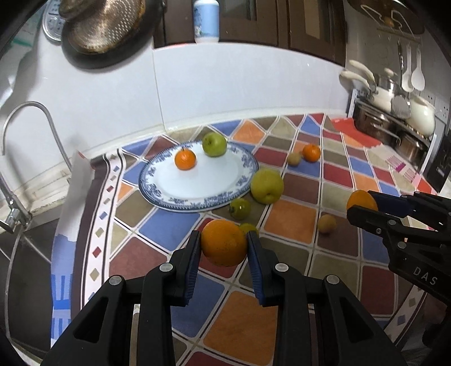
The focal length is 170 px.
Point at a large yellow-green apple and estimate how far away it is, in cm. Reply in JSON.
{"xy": [266, 185], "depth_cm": 22.5}
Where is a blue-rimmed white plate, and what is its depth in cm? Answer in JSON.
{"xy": [152, 185], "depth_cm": 28.0}
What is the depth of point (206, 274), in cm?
17.5
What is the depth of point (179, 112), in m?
0.37
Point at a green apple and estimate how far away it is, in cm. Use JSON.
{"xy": [214, 144], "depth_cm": 32.7}
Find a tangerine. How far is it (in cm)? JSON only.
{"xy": [185, 158], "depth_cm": 30.5}
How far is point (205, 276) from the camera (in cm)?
17.3
